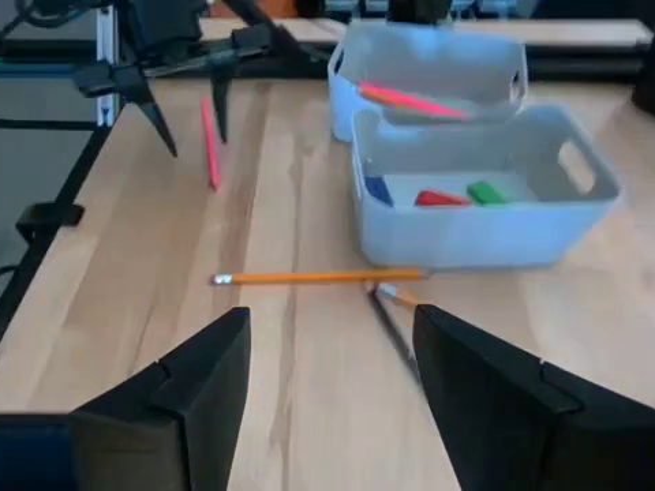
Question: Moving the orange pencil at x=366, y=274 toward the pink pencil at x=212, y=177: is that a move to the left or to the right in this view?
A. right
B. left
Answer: B

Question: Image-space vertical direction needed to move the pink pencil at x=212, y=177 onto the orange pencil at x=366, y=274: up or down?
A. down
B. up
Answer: A

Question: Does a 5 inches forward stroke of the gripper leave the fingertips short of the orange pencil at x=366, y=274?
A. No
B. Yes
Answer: B

